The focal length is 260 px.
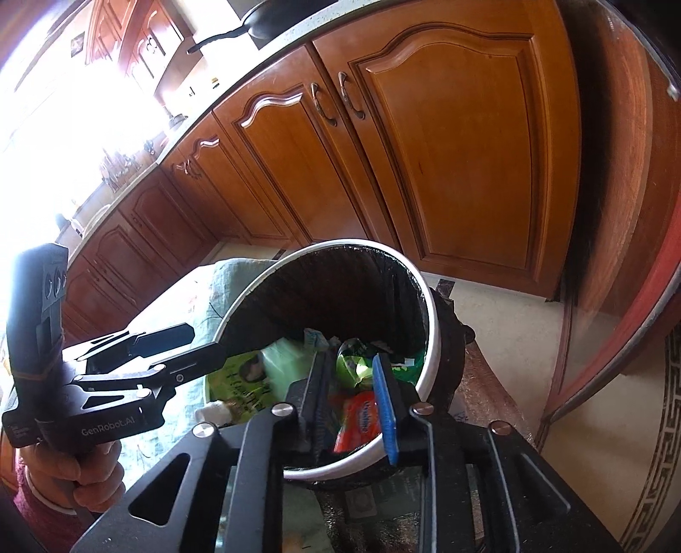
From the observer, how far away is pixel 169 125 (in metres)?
1.068

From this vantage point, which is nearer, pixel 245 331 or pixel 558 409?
pixel 245 331

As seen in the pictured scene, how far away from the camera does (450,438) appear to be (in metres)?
0.062

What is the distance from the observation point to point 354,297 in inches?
10.44

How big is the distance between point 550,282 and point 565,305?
115mm

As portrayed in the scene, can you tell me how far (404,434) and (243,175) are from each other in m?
0.937

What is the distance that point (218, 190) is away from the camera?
979mm

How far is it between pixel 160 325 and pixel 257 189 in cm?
64.1

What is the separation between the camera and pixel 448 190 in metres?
0.492

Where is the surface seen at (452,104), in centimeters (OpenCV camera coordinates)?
(18.0, -31.7, 33.3)

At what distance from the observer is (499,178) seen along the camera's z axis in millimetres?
401

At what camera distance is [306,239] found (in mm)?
938

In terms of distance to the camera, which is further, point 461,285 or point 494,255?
point 461,285

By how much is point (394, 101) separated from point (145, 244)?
1437mm

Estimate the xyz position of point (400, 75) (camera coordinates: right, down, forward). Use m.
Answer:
(0.094, -0.371, 0.329)

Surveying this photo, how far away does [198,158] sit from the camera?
2.755 feet

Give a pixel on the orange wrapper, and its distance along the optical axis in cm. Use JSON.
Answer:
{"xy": [357, 418], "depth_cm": 18.4}

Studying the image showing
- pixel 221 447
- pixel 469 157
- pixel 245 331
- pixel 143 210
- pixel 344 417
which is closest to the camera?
pixel 221 447
